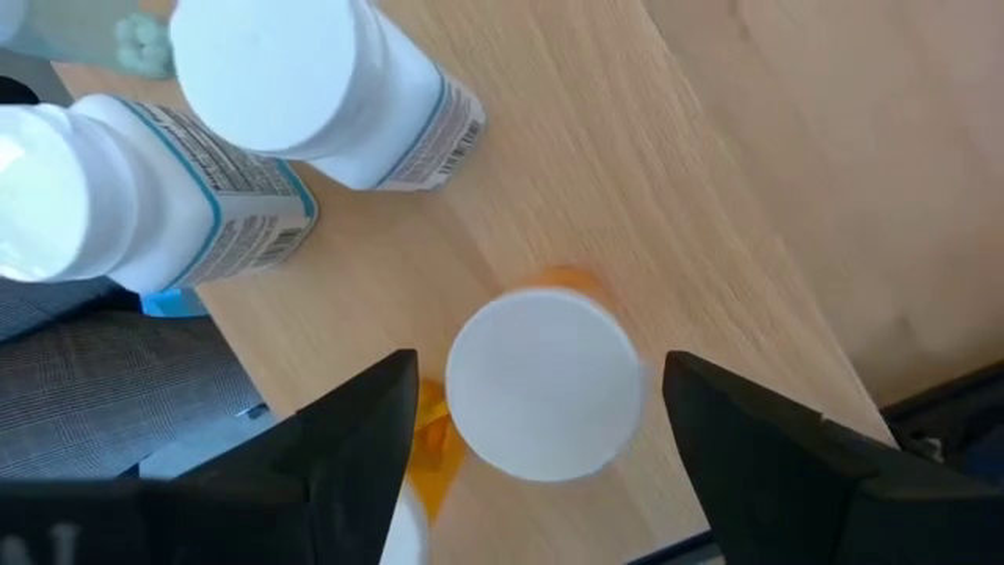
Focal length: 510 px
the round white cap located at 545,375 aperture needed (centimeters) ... 4.4
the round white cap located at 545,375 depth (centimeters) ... 11.3
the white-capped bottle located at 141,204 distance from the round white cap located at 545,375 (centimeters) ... 10.2
